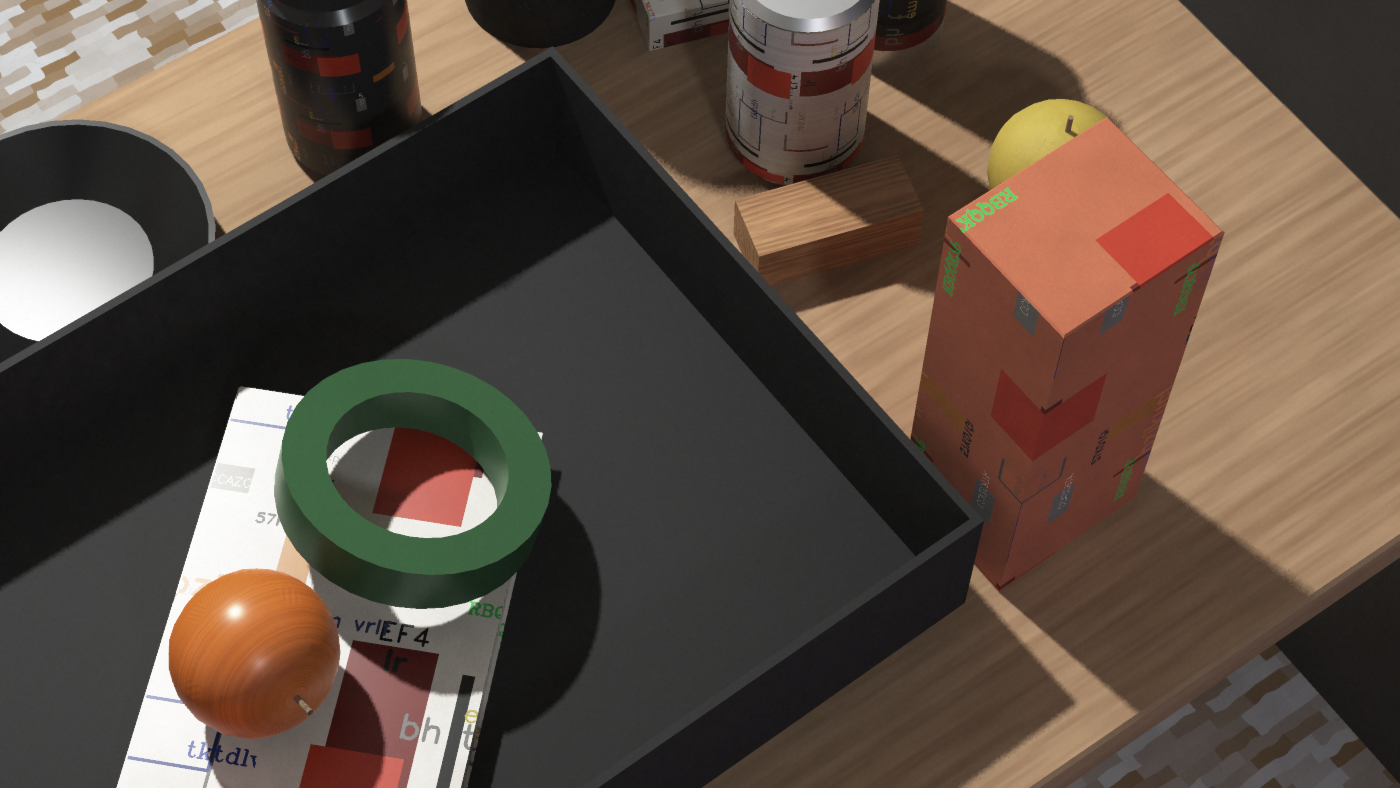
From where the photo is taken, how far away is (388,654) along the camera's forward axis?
1.05m

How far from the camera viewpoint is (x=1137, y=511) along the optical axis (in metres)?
1.11

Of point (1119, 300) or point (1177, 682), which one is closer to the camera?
point (1119, 300)

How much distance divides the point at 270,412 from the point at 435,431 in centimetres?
7.5

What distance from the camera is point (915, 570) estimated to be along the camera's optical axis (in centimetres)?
101.2

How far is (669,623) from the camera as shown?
3.531 feet

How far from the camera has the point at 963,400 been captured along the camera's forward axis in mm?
1014

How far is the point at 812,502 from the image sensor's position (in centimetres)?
110.7

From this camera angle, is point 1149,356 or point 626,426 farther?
point 626,426

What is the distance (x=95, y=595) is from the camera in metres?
1.08

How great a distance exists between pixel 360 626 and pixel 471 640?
0.05m

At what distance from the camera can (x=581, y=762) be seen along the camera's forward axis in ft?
3.42

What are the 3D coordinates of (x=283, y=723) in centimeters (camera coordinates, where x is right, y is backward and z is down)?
(-16.3, -99.7, 12.9)

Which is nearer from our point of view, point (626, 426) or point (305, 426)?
point (305, 426)

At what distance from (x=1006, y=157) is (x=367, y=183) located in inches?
11.28

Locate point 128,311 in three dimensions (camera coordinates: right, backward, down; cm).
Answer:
(-24.2, -107.7, -3.5)

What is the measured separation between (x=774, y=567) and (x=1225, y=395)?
0.730 ft
